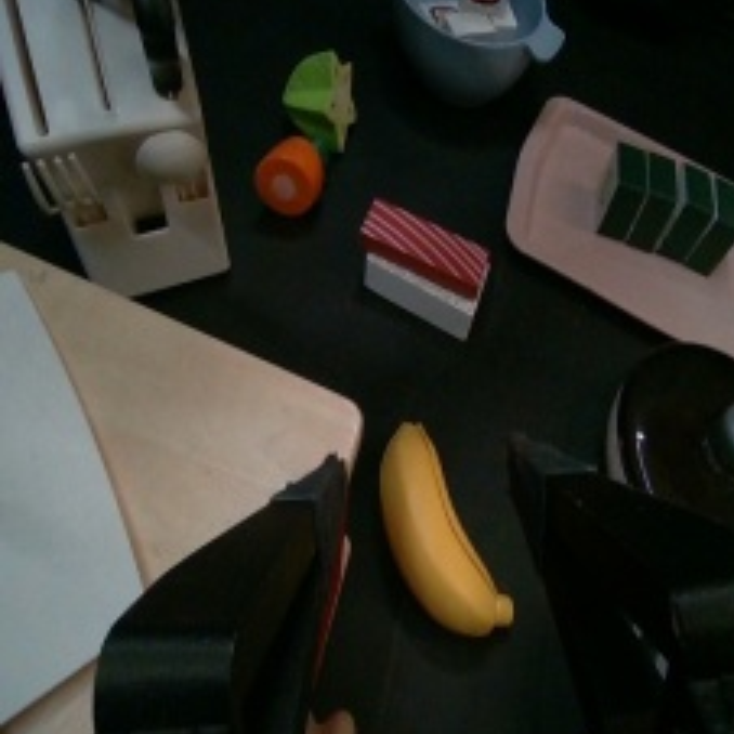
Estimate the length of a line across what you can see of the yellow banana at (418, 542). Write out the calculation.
Actual size ≈ 3.2 cm
Endpoints: (395, 554), (459, 522)
Size in the image = √((459 - 395)² + (554 - 522)²) = 72 px
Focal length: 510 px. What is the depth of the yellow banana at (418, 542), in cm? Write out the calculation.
Distance = focal length × actual size / size in the image = 510 × 3.2 / 72 = 22.7 cm
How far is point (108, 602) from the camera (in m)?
0.126
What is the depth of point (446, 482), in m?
0.285
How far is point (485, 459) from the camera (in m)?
0.294
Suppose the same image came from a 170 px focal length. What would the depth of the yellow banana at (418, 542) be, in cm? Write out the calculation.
Distance = focal length × actual size / size in the image = 170 × 3.2 / 72 = 7.6 cm
